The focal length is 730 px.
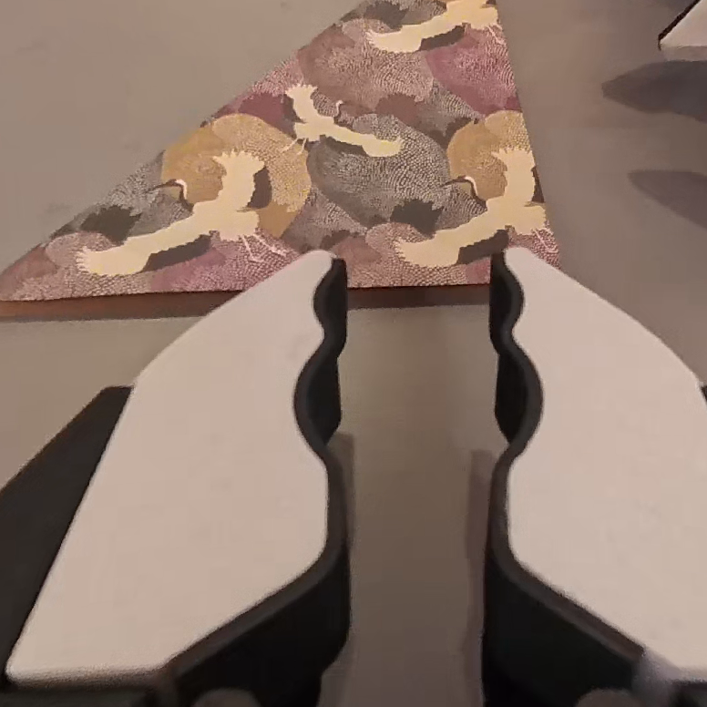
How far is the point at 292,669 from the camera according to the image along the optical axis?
0.075m

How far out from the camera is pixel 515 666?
0.248 ft

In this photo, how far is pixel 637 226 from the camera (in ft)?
0.697

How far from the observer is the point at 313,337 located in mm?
102

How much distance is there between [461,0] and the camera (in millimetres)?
243

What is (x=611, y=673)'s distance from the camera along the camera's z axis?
64mm

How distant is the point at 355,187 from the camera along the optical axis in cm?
20.9

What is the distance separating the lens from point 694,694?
60mm

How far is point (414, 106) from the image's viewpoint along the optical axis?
0.223 metres

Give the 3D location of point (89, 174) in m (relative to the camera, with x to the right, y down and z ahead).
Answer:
(-0.070, -0.050, 0.204)
